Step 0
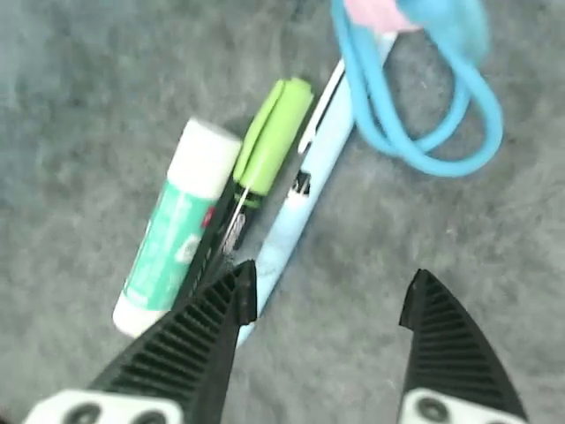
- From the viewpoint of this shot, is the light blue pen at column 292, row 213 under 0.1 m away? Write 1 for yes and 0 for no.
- 0
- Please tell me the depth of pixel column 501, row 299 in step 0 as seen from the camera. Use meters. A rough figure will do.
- 0.17 m
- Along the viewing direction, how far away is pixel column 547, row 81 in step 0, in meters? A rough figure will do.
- 0.15 m
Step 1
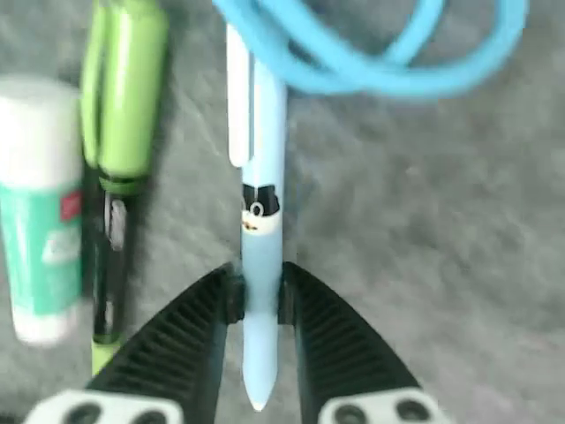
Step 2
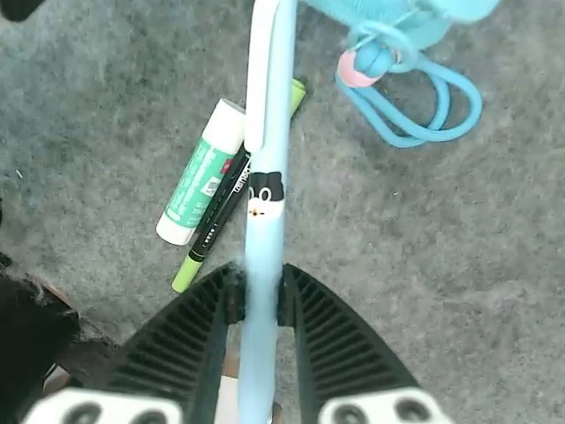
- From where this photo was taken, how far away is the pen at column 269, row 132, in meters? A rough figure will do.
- 0.12 m
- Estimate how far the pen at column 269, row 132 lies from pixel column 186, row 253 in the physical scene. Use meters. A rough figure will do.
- 0.14 m
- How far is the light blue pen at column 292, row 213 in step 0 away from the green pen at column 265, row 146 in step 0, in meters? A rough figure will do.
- 0.03 m
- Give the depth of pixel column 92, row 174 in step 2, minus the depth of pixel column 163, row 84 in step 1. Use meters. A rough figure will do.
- 0.12 m
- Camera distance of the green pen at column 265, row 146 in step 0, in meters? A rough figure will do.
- 0.14 m
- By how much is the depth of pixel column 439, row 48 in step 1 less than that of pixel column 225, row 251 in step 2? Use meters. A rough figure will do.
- 0.14 m
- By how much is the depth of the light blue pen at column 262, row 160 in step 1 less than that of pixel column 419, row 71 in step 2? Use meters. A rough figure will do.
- 0.10 m
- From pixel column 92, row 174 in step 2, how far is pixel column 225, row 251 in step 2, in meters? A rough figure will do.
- 0.09 m
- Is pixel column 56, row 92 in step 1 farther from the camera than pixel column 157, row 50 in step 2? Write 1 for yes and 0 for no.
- 0
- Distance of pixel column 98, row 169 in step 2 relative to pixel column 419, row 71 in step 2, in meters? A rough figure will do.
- 0.18 m
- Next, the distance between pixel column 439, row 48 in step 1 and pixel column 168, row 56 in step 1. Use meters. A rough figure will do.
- 0.07 m
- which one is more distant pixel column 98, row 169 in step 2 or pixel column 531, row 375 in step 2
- Pixel column 531, row 375 in step 2
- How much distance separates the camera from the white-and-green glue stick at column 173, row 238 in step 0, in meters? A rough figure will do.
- 0.14 m
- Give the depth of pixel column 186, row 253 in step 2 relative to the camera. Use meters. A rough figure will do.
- 0.24 m
